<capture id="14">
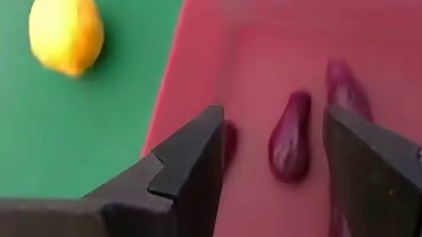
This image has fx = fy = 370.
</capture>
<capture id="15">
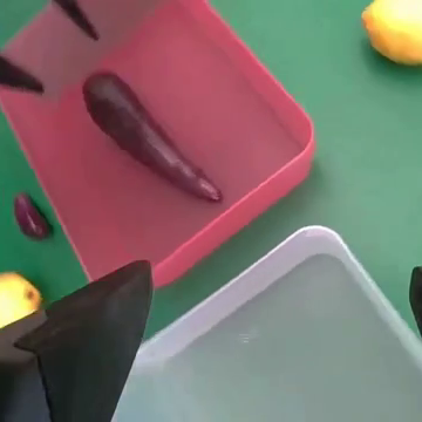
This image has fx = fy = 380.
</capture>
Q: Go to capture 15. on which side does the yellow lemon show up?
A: Left.
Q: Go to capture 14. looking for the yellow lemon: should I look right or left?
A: Left.
